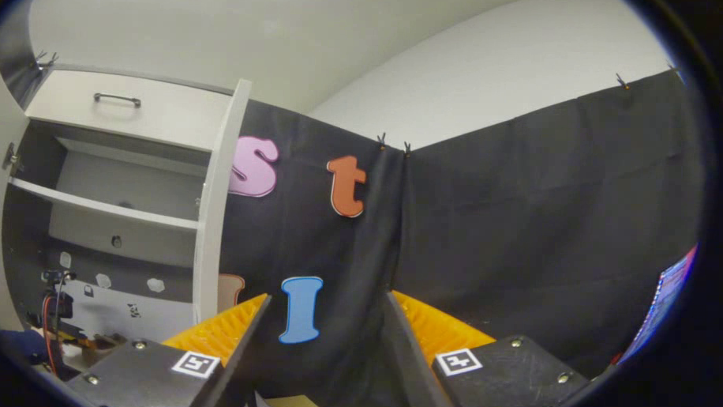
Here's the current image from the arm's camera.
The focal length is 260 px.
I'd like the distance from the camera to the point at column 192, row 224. approx. 32.4 cm
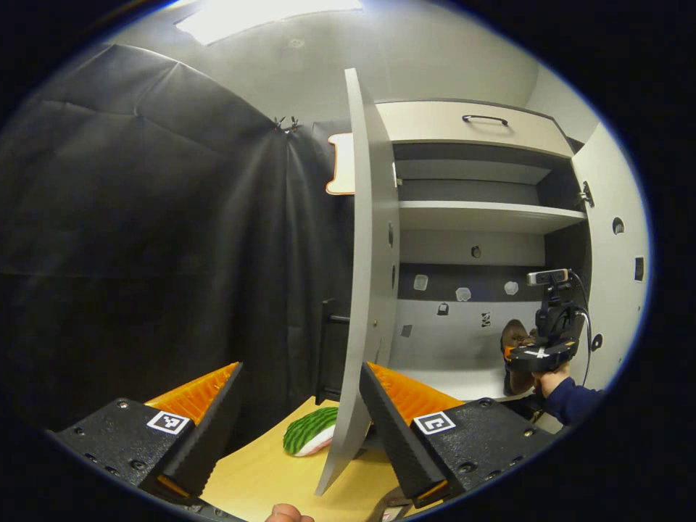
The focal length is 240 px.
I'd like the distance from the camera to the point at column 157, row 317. approx. 35.4 cm
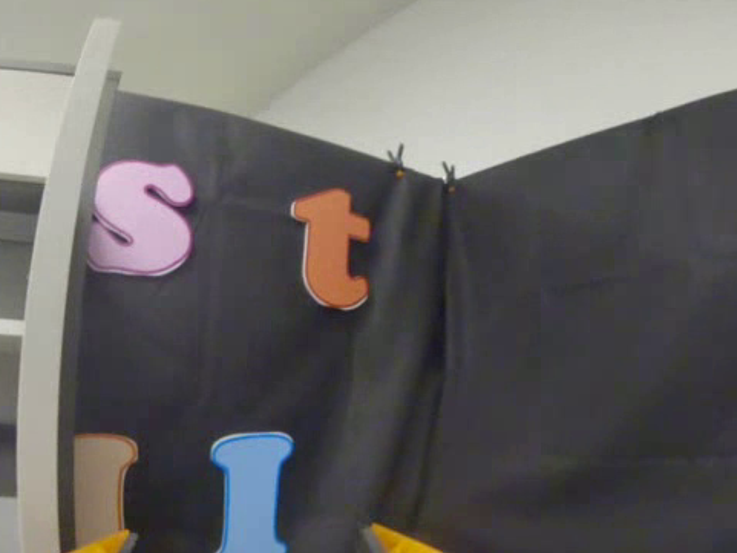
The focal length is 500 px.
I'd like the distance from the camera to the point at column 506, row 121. approx. 138.1 cm
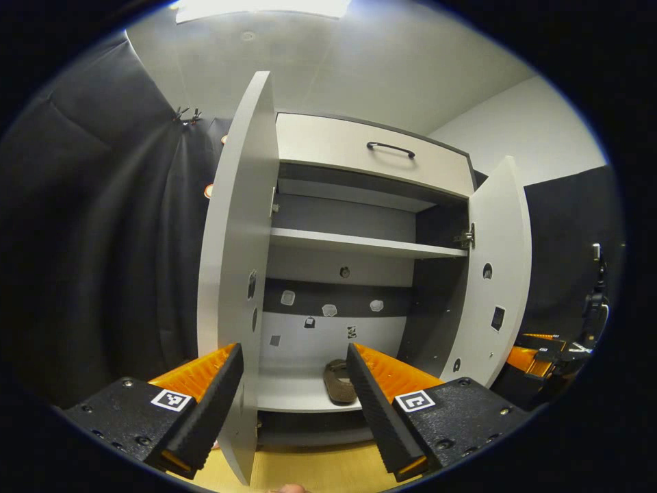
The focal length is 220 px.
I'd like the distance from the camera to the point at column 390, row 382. approx. 9.1 cm
